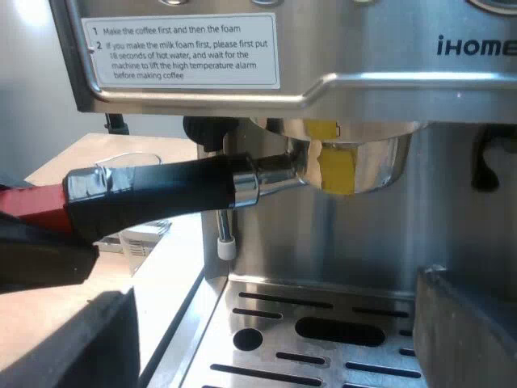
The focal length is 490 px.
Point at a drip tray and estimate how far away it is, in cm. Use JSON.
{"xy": [273, 335], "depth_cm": 31.5}
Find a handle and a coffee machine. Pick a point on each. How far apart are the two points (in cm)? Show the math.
Handle: pixel (108, 200), depth ≈ 21.4 cm
Coffee machine: pixel (374, 109), depth ≈ 16.9 cm
Difference in the image plane ≈ 10.9 cm
Depth difference = 21.4 - 16.9 = 4.5 cm
Straight-line distance = √(difference in the image plane² + depth difference²) = √(10.9² + 4.5²) = 11.8 cm
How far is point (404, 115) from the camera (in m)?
0.167
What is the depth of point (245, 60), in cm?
17.0
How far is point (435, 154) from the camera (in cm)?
28.7
